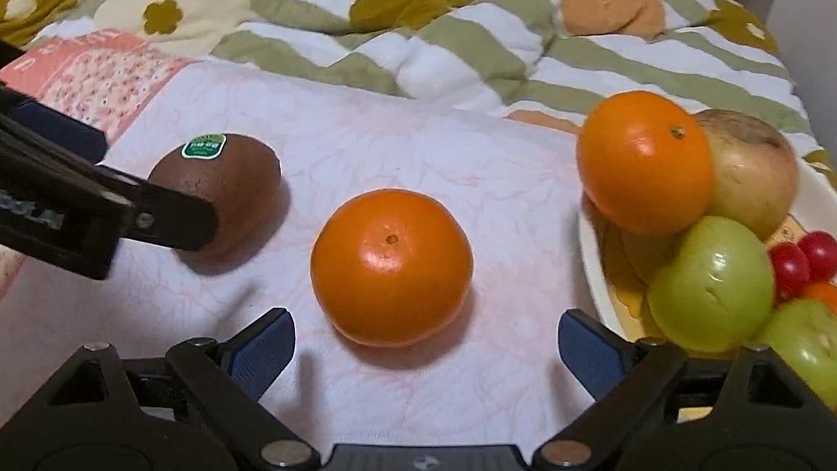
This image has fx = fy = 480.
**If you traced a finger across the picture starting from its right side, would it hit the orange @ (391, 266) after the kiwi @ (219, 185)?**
no

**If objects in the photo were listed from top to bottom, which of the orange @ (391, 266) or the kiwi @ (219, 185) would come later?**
the orange

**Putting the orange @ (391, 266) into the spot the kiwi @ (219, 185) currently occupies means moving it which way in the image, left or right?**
left

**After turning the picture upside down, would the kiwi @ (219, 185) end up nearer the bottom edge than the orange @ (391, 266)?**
yes

